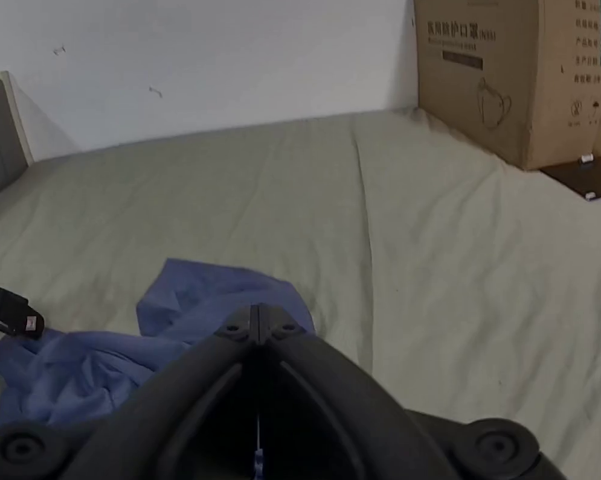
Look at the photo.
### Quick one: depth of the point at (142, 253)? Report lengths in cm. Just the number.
52.4

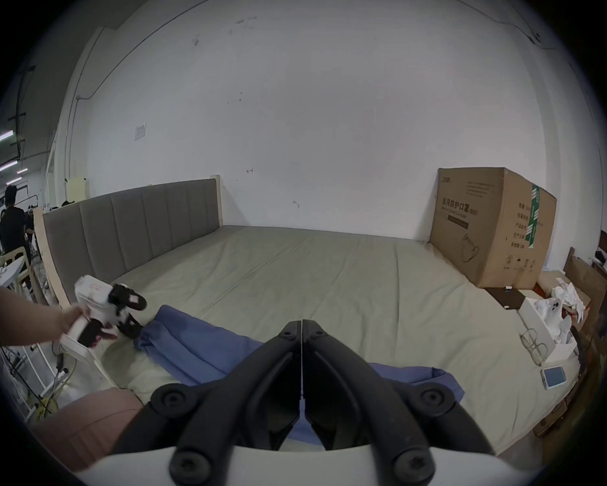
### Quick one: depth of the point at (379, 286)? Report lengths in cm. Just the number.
57.8

